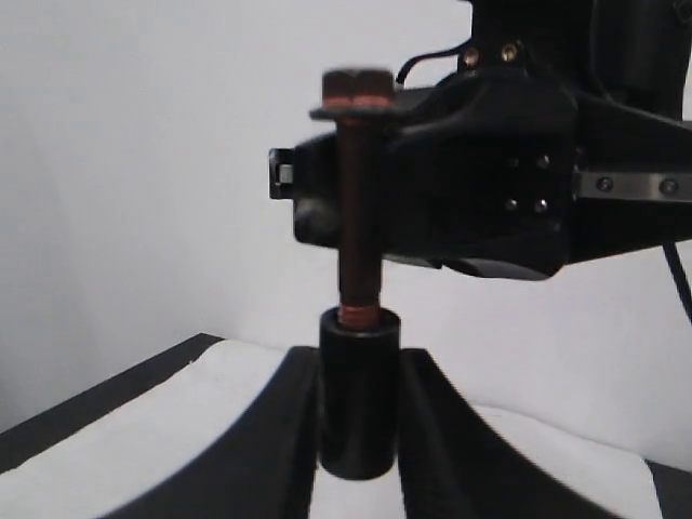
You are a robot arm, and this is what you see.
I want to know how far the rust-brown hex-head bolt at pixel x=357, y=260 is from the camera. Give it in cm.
10.8

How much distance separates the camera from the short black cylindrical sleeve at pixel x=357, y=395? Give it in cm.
10.7

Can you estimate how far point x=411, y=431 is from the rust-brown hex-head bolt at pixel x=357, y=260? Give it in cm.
3.4

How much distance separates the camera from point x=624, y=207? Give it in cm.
16.0

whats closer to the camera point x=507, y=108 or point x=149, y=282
point x=507, y=108

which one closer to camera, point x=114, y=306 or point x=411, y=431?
point x=411, y=431

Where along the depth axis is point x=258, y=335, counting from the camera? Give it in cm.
81.9

